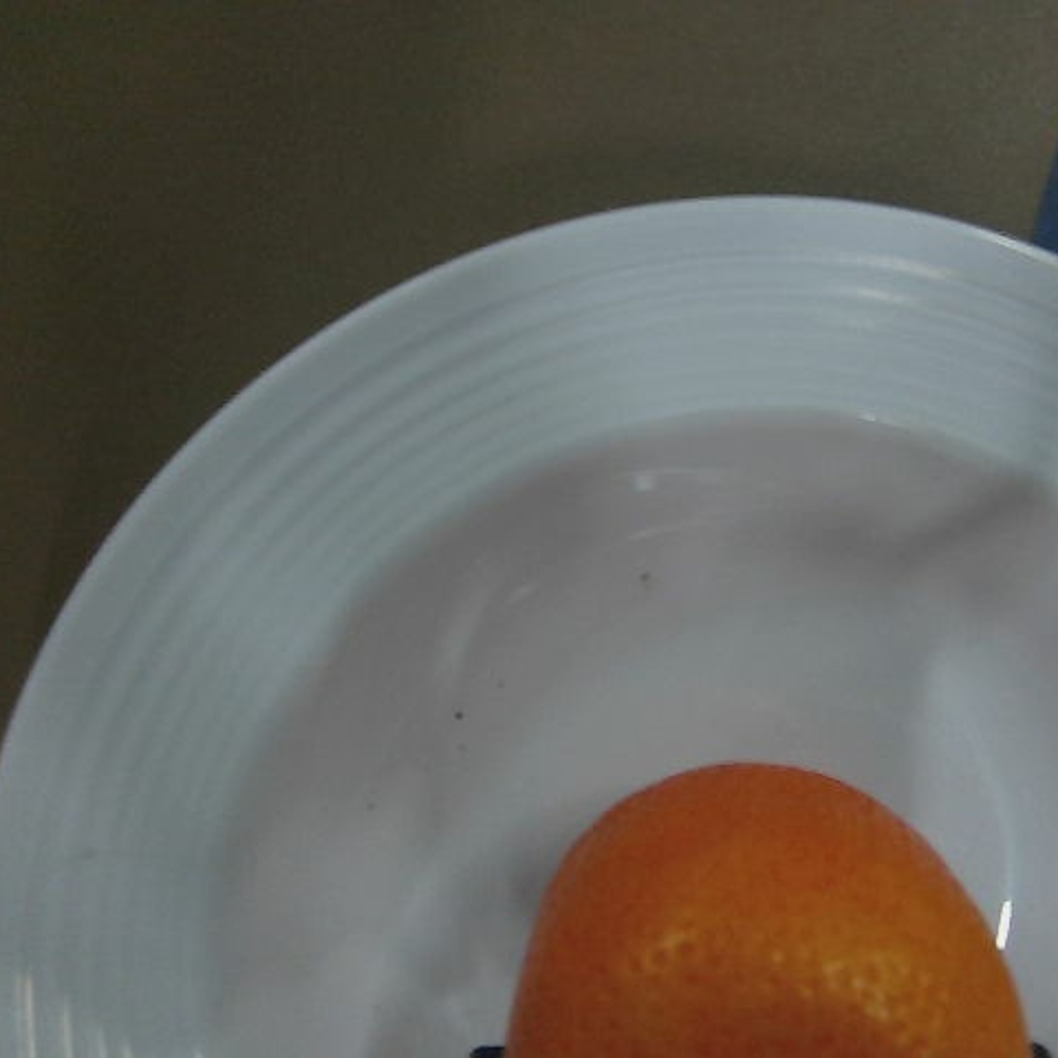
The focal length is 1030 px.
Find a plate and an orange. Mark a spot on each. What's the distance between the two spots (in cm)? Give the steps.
Plate: pixel (849, 490), depth ≈ 15.4 cm
Orange: pixel (748, 909), depth ≈ 11.4 cm
Gap in the image plane ≈ 5.2 cm
Depth gap = 15.4 − 11.4 = 4.0 cm
Straight-line distance = √(gap in the image plane² + depth gap²) = √(5.2² + 4.0²) = 6.6 cm
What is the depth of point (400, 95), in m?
0.168
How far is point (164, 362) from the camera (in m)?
0.165
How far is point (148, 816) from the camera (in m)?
0.136
